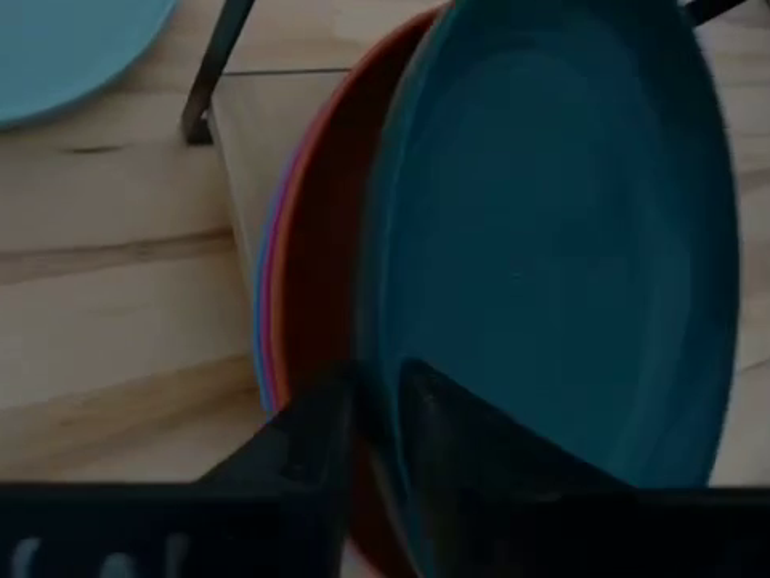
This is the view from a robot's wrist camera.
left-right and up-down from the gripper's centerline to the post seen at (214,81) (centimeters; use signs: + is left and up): +4.9, +6.3
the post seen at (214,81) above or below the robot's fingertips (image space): above
